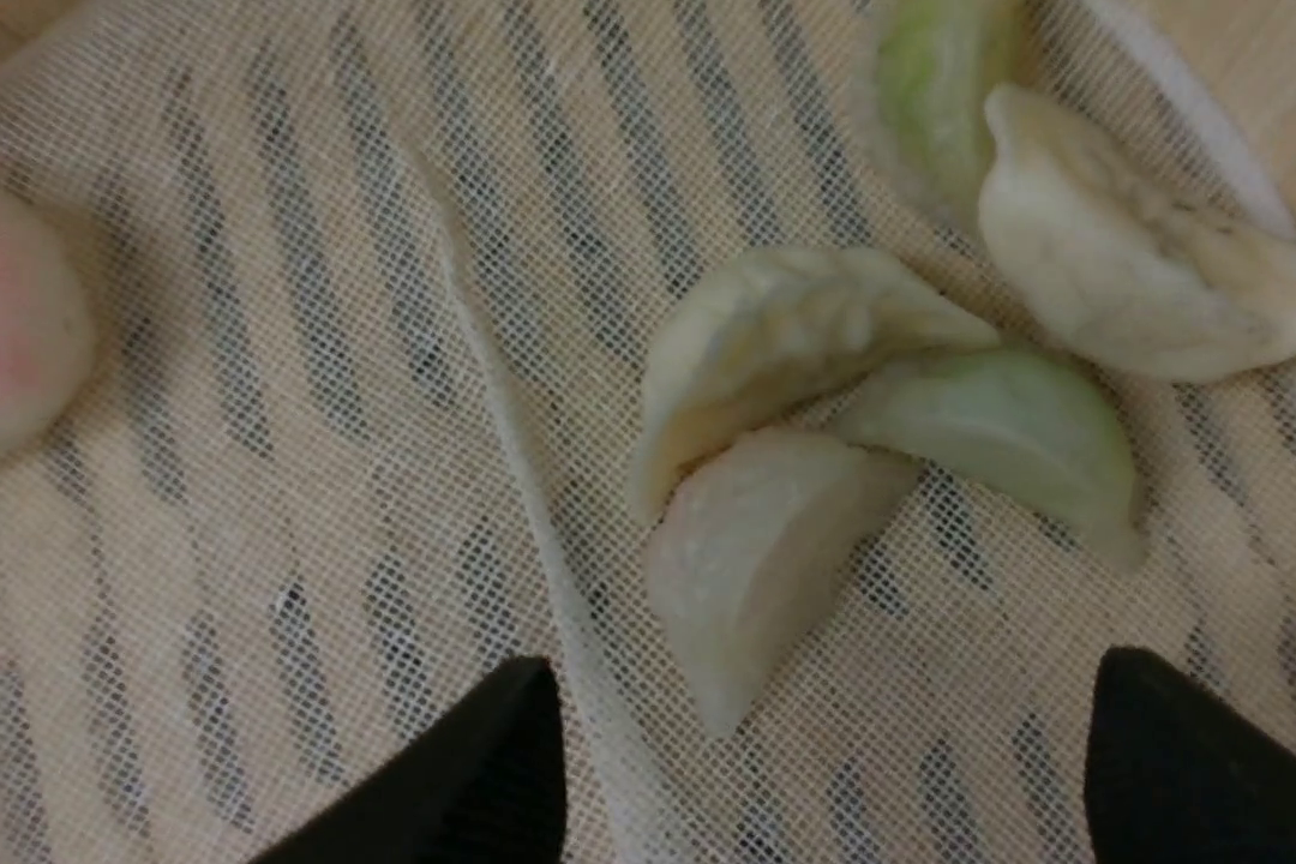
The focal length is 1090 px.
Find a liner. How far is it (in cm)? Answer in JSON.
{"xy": [300, 480], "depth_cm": 15.8}
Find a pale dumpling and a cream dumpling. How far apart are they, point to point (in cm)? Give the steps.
Pale dumpling: pixel (743, 564), depth ~ 14.7 cm
Cream dumpling: pixel (780, 349), depth ~ 15.1 cm
Difference in the image plane ~ 3.0 cm
Depth difference = 15.1 - 14.7 = 0.4 cm
Total distance = sqrt(difference in the image plane**2 + depth difference**2) = sqrt(3.0**2 + 0.4**2) = 3.0 cm
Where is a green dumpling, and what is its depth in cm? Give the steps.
Pixel: (997, 439)
Opposite edges: (883, 368), (1141, 486)
Apparent size = sqrt((1141 - 883)**2 + (486 - 368)**2) = 284 px
Real size ~ 4.1 cm
Depth = focal length * real size / apparent size = 1090 * 4.1 / 284 = 15.7 cm
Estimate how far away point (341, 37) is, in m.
0.169
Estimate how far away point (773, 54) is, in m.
0.172
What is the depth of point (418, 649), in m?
0.155
